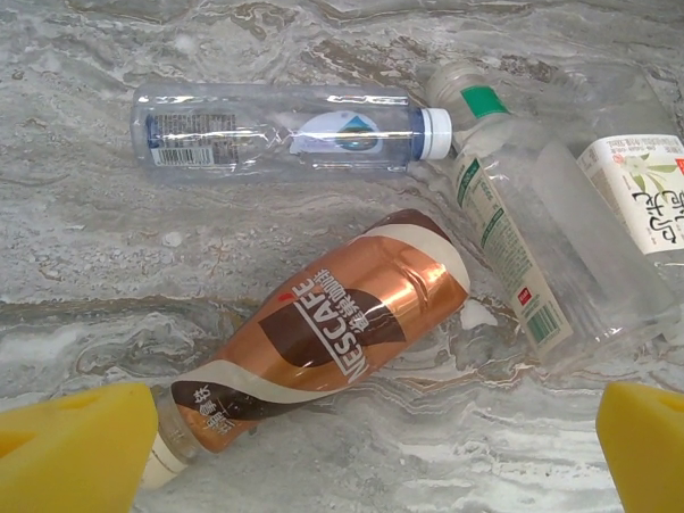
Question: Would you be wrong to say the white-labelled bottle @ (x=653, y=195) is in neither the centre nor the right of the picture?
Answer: Yes

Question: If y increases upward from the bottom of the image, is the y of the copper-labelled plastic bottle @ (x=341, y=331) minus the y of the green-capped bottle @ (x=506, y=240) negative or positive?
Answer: Negative

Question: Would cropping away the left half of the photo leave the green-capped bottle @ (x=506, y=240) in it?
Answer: Yes

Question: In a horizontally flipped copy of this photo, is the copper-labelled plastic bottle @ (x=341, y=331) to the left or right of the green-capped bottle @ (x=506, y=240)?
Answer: Right

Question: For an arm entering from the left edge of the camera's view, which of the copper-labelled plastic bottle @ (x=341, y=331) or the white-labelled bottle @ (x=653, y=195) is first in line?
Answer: The copper-labelled plastic bottle

